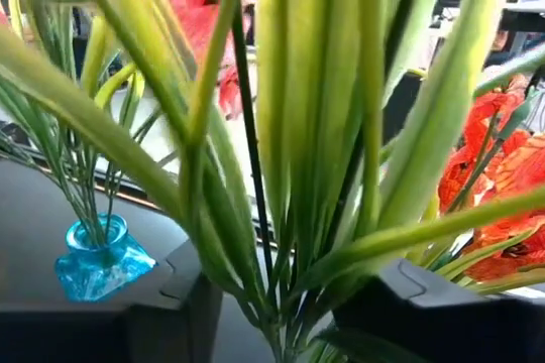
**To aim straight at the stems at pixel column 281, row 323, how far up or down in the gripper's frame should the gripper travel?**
Down 8 mm.

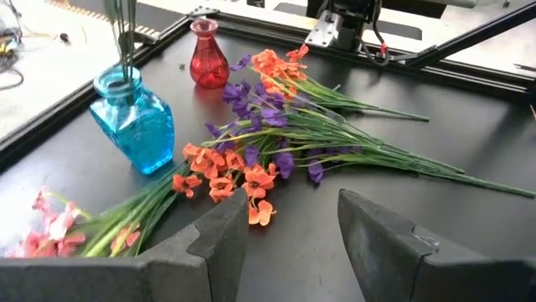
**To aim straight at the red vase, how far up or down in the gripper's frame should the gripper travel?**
Up 54 mm.

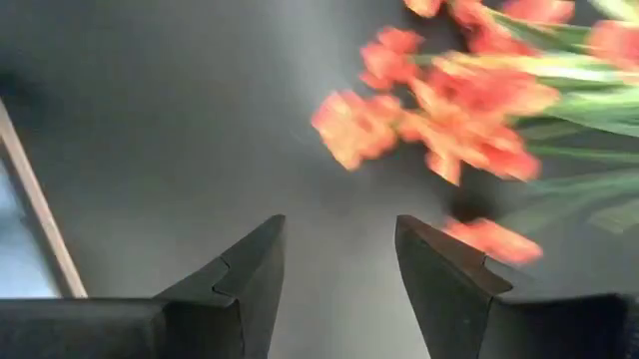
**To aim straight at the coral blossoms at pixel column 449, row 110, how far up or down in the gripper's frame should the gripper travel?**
Up 32 mm.

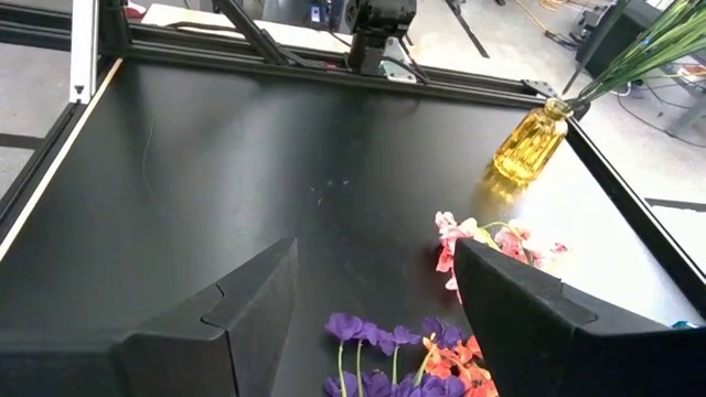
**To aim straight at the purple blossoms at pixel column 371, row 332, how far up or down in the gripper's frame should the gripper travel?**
Down 147 mm.

